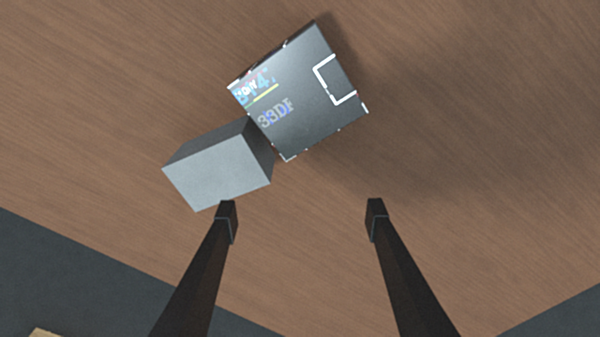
Compute the depth of the box seen at (298, 93) in camera coordinates. A rough figure will do. Answer in a sentence. The box seen at (298, 93) appears at a camera distance of 18 cm.
For this image, determine the depth of the block seen at (221, 164). A rough figure will do. Answer in a sentence. Along the camera's viewing axis, the block seen at (221, 164) is 21 cm out.
Find the distance between the spot at pixel (458, 6) and the camera. A rough figure will do. Answer in a sentence. The picture puts the spot at pixel (458, 6) at a depth of 20 cm.
Distance of the spot at pixel (172, 220) from camera < 70 cm? (Y/N) Y.
Distance of the spot at pixel (277, 296) from the lens? A rough figure will do. Answer in a sentence. In camera coordinates, the spot at pixel (277, 296) has a depth of 36 cm.
If I'm looking through this camera, how far away is the spot at pixel (157, 186)? A rough figure will do. Answer in a sentence. The camera sees the spot at pixel (157, 186) at a depth of 28 cm.
Length of the straight line joining the block seen at (221, 164) and the box seen at (298, 93)? A rough figure will do. Answer in a sentence. The box seen at (298, 93) lies at a distance from the block seen at (221, 164) of about 8 cm.
